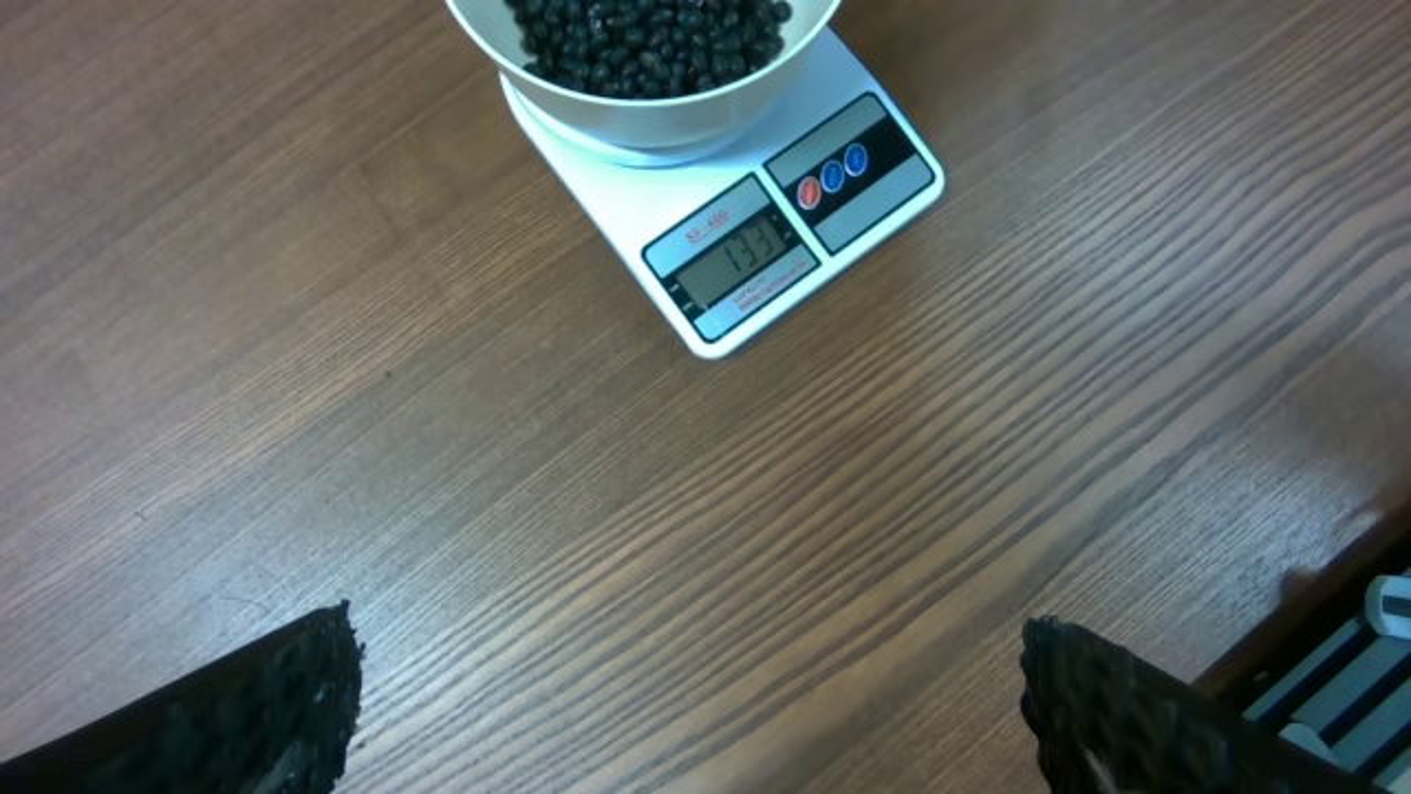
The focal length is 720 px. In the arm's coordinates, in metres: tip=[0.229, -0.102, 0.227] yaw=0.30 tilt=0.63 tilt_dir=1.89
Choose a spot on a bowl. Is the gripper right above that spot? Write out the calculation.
Bowl: pixel (649, 124)
Spot straight below the gripper: (714, 564)
Error right in the picture: about -0.025 m
Error up in the picture: about 0.168 m
Picture right, in the arm's axes = (cos(yaw), sin(yaw)) = (cos(0.30), sin(0.30)) = (0.955, 0.296)
Picture up, in the arm's axes = (-sin(yaw), cos(yaw)) = (-0.296, 0.955)
Move = error right * picture right + error up * picture up = -0.025 * (0.955, 0.296) + 0.168 * (-0.296, 0.955) = (-0.074, 0.153) m
Goal = tip + move = (0.229, -0.102) + (-0.074, 0.153) = (0.155, 0.051) m
Length of the move = sqrt((-0.074)^2 + 0.153^2) = 0.170 m
Lined up (within 0.02 m)? 0.170 >= 0.02, so no
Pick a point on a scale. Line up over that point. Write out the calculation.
Scale: pixel (737, 219)
Spot straight below the gripper: (714, 564)
Error right in the picture: about 0.010 m
Error up in the picture: about 0.158 m
Picture right, in the arm's axes = (cos(yaw), sin(yaw)) = (cos(0.30), sin(0.30)) = (0.955, 0.296)
Picture up, in the arm's axes = (-sin(yaw), cos(yaw)) = (-0.296, 0.955)
Move = error right * picture right + error up * picture up = 0.010 * (0.955, 0.296) + 0.158 * (-0.296, 0.955) = (-0.037, 0.154) m
Goal = tip + move = (0.229, -0.102) + (-0.037, 0.154) = (0.192, 0.052) m
Length of the move = sqrt((-0.037)^2 + 0.154^2) = 0.158 m
Lined up to begin with (within 0.02 m)? 0.158 >= 0.02, so no
